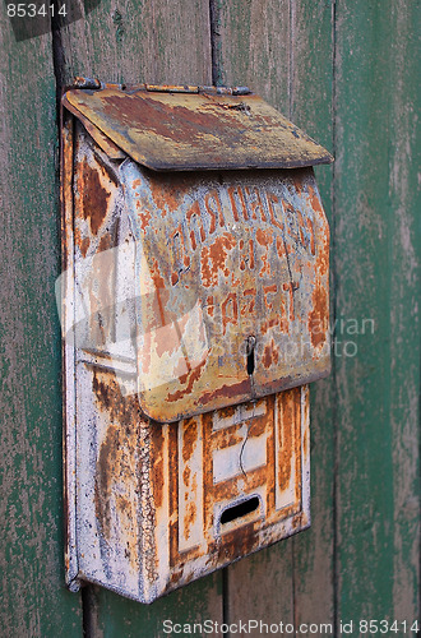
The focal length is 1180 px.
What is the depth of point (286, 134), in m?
0.938
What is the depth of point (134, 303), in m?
0.824
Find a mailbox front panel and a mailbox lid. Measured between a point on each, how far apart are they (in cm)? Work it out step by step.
Mailbox front panel: pixel (227, 285), depth ≈ 86.8 cm
Mailbox lid: pixel (195, 129), depth ≈ 87.2 cm
Gap across the image ≈ 11.8 cm
Depth gap = 87.2 - 86.8 = 0.4 cm
Distance = √(gap across the image² + depth gap²) = √(11.8² + 0.4²) = 11.8 cm
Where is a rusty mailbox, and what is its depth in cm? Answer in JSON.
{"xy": [186, 328], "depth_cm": 84.5}
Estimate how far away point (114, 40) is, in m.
0.908
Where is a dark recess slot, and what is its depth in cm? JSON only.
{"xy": [240, 509], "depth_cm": 94.9}
